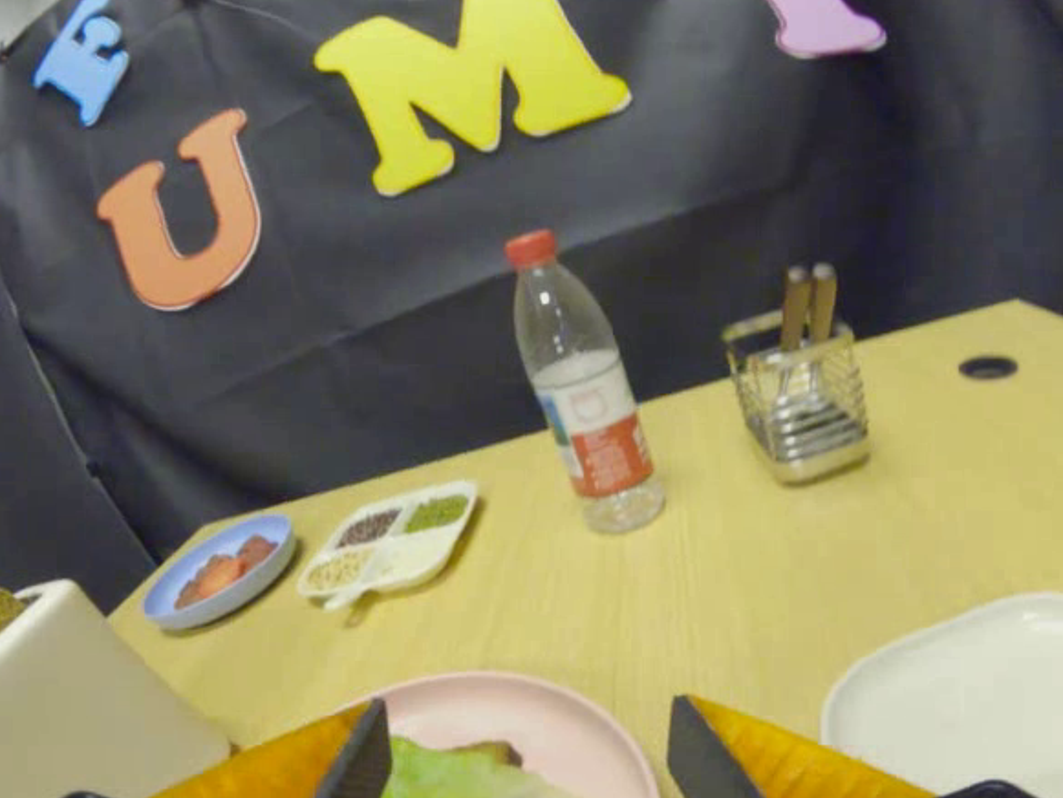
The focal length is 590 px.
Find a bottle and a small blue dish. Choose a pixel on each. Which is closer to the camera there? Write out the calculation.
Bottle: at (569, 352), depth ≈ 37.2 cm
Small blue dish: at (180, 617), depth ≈ 47.7 cm
Depths: 37.2 < 47.7
Closer: bottle
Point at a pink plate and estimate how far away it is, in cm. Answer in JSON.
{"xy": [480, 705], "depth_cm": 27.3}
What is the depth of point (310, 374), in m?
0.809
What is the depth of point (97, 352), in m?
0.785
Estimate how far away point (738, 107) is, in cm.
59.8
